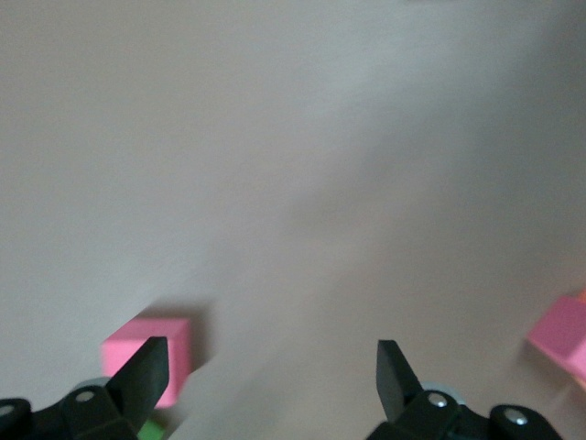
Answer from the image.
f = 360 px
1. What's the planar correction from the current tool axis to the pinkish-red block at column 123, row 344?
Left by 14.3 cm; down by 5.7 cm
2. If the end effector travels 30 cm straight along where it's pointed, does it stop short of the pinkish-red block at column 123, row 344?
No
